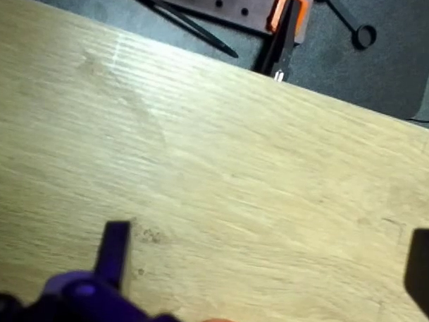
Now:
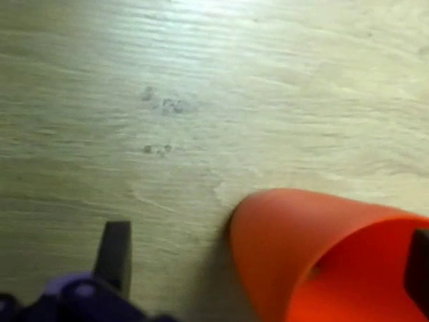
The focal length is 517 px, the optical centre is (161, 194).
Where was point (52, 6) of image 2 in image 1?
[65, 137]
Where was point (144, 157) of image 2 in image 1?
hidden
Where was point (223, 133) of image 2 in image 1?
[190, 265]
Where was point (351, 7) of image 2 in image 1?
[309, 177]
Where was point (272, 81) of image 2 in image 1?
[238, 227]
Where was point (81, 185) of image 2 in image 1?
hidden
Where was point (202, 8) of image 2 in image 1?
[190, 158]
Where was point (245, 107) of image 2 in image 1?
[212, 246]
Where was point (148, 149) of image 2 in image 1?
hidden
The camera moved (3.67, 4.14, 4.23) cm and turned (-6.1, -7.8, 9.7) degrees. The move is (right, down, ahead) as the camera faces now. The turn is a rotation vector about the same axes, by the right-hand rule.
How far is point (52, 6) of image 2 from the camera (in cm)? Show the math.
In image 1: (65, 137)
Lens distortion: small
With the camera's turn undone = (65, 137) rotated by (6.1, 7.8, -9.7) degrees = (122, 93)
Disparity in y = 93 - 6 = 87 px
Pixels from centre = 93 - 194 = -101 px
Depth = (focal length · move down - pixels from centre · move ahead) / disparity = (517 · 4.14 - (-101) · 4.23) / 87 = (2140.38 - (-427.23)) / 87 = 2567.61 / 87 = 29.5 cm
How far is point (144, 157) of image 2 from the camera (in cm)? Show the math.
In image 1: hidden, so can't triangulate
Depth by eye ≈ 31.8 cm
